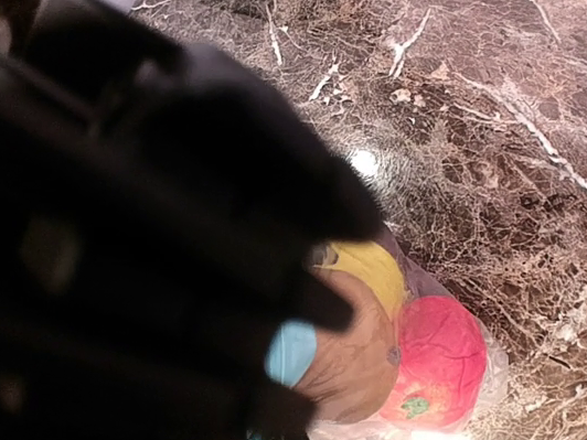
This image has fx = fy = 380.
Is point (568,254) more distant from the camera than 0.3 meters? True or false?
False

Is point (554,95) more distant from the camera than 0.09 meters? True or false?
True

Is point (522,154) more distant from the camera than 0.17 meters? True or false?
True

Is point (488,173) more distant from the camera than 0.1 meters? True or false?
True

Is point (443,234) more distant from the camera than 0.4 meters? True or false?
False

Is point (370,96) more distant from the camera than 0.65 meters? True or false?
False

